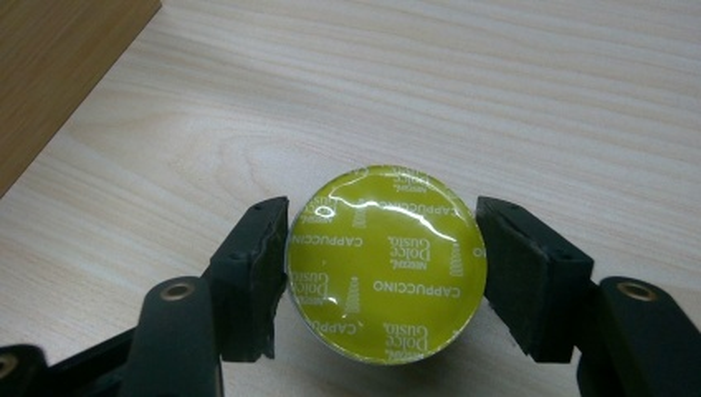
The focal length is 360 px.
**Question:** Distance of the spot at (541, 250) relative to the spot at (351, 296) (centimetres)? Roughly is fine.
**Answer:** 4

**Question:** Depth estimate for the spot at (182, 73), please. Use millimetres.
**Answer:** 176

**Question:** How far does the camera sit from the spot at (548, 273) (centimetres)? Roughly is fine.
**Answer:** 7

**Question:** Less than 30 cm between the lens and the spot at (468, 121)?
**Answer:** Yes.

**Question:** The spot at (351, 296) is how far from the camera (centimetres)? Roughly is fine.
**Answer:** 8

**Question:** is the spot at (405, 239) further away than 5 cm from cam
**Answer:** Yes.

